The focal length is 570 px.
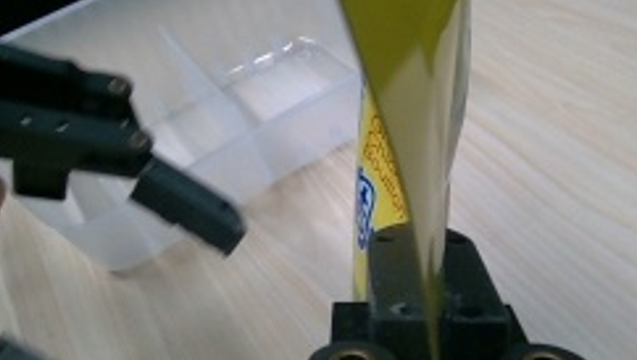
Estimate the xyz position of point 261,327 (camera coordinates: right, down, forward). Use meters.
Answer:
(-0.028, 0.074, 0.285)

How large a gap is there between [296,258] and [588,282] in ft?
0.489

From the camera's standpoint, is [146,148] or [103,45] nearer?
[146,148]

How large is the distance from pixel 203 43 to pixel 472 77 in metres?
0.191

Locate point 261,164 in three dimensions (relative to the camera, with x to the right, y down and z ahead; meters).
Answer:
(-0.031, -0.008, 0.331)

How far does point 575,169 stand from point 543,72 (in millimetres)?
93

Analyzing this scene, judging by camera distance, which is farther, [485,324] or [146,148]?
[146,148]

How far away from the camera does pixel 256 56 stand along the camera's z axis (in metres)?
0.448

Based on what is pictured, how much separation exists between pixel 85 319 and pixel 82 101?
6.27 inches

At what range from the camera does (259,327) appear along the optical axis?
28.5 centimetres

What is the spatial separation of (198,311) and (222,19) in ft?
0.722

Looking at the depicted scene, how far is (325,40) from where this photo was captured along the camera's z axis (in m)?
0.441

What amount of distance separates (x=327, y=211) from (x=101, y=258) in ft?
0.408

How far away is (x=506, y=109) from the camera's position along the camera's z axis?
0.360 metres

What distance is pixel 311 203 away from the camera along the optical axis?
0.338 meters

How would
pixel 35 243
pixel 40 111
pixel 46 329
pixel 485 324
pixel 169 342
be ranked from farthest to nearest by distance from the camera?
pixel 35 243 > pixel 46 329 > pixel 169 342 > pixel 40 111 > pixel 485 324

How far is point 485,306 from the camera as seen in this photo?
7.6 centimetres

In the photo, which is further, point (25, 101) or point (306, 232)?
point (306, 232)

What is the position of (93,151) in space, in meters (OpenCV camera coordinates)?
(-0.073, -0.009, 0.192)

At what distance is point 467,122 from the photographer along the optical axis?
359 mm

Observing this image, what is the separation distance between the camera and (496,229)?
295 millimetres

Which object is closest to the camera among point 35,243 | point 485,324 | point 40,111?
point 485,324

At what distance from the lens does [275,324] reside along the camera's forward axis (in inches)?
11.17
